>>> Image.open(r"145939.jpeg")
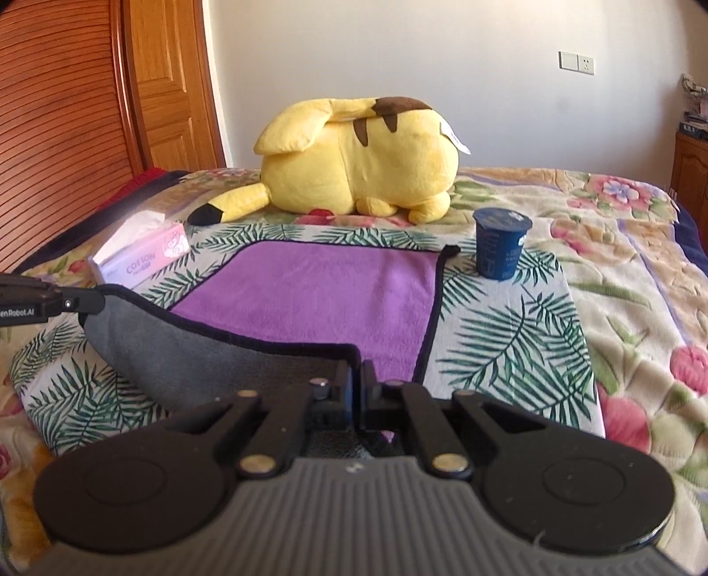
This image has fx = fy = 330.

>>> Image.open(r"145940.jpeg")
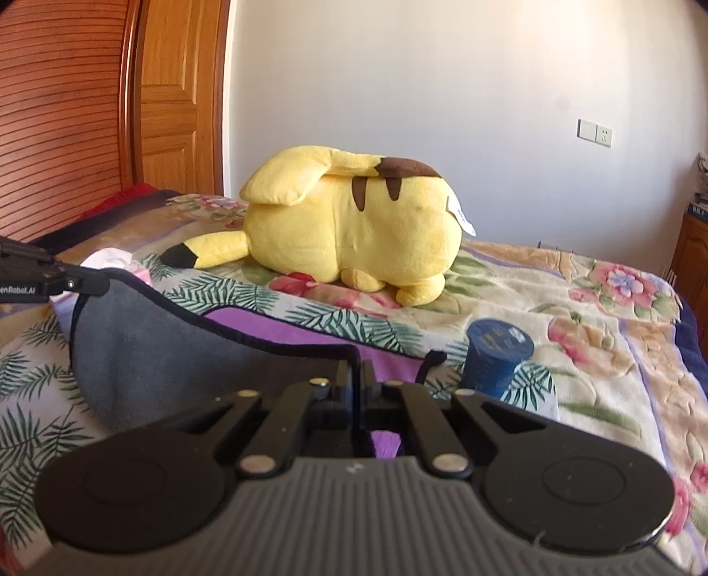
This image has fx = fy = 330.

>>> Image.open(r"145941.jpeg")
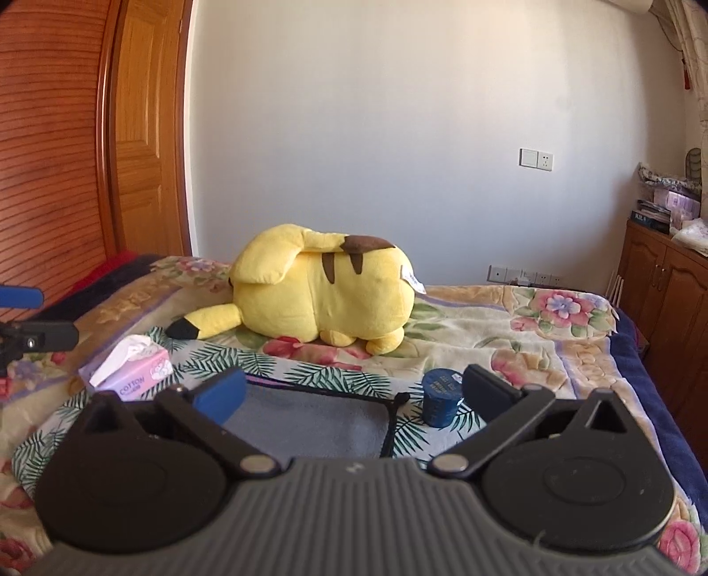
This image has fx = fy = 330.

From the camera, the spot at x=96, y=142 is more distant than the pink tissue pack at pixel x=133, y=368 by 23.7 centimeters.
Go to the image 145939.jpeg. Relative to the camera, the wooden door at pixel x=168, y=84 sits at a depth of 124.4 centimeters.
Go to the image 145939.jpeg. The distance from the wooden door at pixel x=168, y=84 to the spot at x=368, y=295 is 171.5 centimeters.
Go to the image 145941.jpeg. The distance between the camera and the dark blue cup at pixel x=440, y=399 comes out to 40.0 centimeters.
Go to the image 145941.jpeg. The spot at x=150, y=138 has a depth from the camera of 136.7 centimeters.
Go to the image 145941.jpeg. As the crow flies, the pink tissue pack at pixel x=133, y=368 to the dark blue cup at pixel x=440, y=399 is 46.1 centimeters.
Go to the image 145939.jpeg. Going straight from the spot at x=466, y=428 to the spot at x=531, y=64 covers 156.1 centimeters.
